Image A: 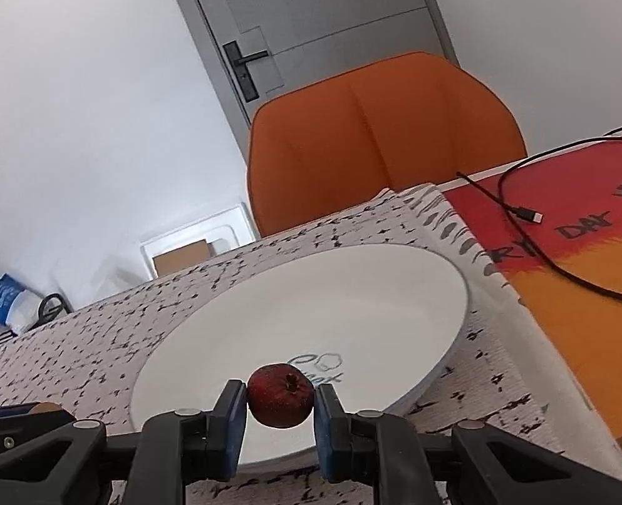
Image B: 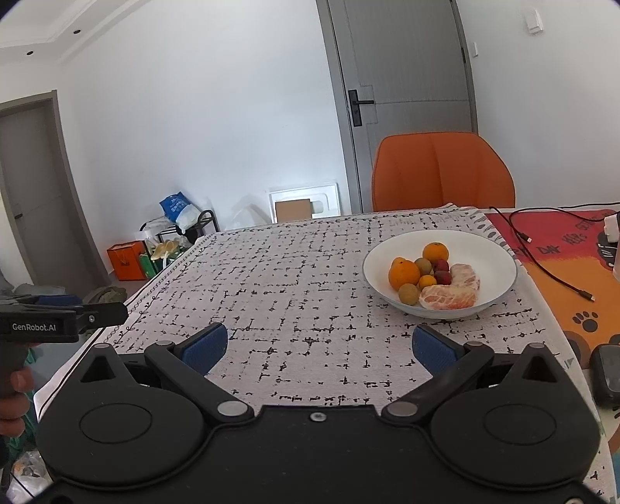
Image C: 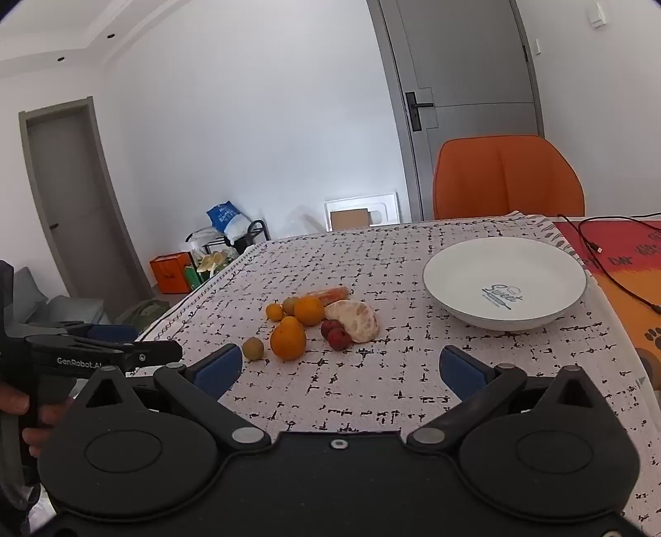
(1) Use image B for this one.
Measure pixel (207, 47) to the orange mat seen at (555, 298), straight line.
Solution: 218 centimetres
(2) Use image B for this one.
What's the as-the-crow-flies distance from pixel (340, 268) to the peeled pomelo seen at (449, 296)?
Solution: 19 centimetres
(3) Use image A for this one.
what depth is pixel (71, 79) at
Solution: 158 centimetres
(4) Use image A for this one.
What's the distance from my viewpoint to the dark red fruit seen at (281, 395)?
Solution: 12 centimetres
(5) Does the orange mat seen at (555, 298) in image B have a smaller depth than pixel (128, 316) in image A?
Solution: yep
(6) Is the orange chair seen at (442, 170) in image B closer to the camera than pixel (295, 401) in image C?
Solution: nope
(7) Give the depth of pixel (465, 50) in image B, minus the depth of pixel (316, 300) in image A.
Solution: 94 centimetres
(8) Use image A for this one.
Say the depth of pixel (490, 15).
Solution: 117 centimetres
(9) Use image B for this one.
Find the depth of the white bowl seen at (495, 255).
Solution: 35 centimetres
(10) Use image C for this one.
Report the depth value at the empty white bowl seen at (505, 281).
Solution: 36 centimetres
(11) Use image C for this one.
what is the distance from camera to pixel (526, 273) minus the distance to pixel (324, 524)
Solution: 32 centimetres
